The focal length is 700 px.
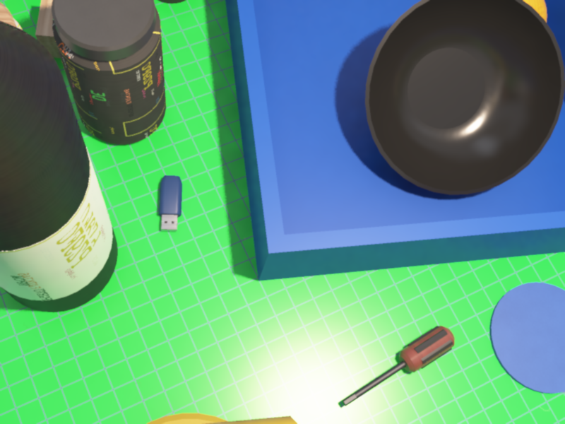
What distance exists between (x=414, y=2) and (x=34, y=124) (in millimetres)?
436

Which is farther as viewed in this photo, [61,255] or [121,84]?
[121,84]

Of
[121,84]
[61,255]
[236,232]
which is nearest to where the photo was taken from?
[61,255]

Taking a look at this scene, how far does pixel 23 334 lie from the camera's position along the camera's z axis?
0.496 meters

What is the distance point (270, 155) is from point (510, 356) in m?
0.240

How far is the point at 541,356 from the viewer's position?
53.3cm

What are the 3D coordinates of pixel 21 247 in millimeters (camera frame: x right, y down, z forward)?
(-135, 18, 360)

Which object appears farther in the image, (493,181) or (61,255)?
(493,181)

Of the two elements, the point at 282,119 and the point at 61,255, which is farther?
the point at 282,119

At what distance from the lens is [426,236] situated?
47.7 cm

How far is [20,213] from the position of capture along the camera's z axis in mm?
322

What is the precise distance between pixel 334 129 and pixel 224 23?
135 millimetres

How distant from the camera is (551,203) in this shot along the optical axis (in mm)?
580

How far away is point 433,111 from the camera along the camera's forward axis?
0.573 meters

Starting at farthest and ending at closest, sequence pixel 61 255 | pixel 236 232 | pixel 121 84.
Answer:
pixel 236 232 → pixel 121 84 → pixel 61 255

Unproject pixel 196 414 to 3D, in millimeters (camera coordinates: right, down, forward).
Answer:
(-57, 134, 461)

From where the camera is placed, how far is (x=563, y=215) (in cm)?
49.6

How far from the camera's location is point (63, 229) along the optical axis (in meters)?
0.370

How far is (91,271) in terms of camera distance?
459mm

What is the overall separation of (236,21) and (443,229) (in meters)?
0.225

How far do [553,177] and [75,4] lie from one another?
40.2 cm

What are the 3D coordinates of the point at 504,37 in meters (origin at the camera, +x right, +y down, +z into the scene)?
(0.176, -0.138, 0.550)
